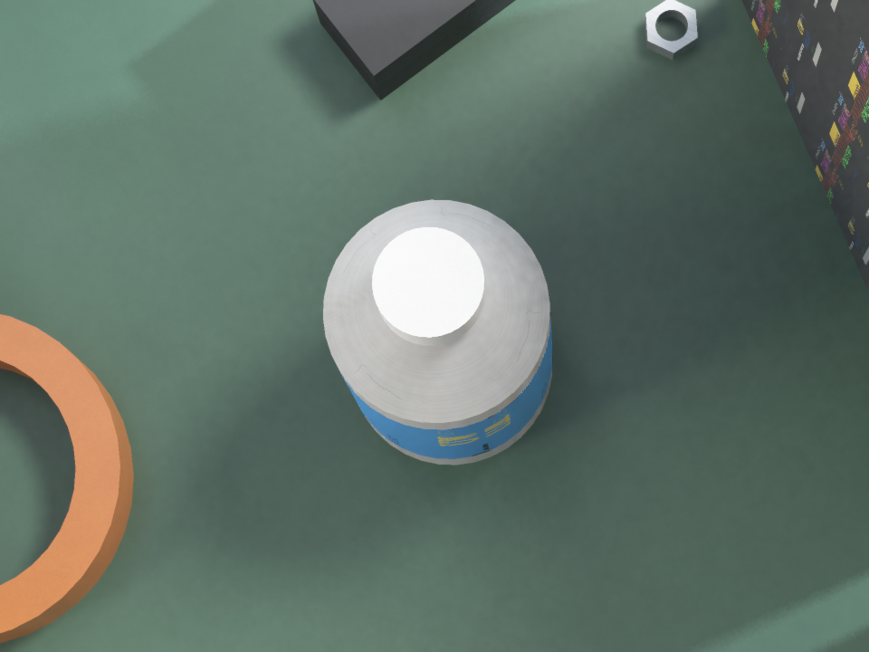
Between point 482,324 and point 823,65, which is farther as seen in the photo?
point 823,65

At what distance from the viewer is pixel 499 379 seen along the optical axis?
2.283 feet

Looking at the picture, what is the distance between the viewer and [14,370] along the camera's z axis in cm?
80.0

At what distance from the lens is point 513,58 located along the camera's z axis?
814 mm

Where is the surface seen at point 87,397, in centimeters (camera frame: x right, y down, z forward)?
(-10.8, 2.2, 77.7)

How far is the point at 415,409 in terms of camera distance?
0.698 m

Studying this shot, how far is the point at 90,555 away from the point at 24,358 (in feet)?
0.215

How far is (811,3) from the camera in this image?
711 mm

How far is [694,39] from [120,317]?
20.5 cm

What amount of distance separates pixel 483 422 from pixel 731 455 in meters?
0.106

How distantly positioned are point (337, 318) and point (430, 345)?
0.037 meters

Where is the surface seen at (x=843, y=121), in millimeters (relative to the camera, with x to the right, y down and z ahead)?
(120, -60, 731)

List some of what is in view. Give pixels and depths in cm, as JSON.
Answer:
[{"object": "nut", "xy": [675, 13], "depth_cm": 80.8}]

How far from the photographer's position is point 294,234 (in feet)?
2.649

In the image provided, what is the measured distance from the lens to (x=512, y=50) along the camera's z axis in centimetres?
81.5

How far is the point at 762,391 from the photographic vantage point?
0.790 metres

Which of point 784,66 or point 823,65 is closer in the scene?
point 823,65

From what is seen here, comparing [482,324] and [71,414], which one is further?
[71,414]
